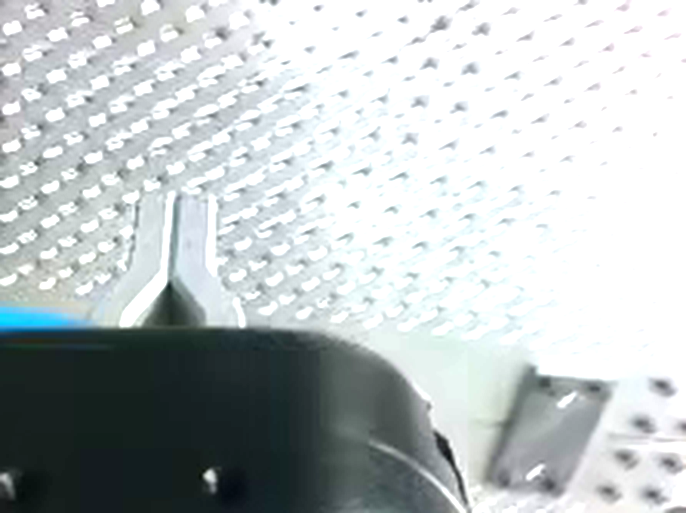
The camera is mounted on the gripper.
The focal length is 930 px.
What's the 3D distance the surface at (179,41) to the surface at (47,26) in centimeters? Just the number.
6.0
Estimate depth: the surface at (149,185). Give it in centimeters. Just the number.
46.0
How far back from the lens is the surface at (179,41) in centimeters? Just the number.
42.2
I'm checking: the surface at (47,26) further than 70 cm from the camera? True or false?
false
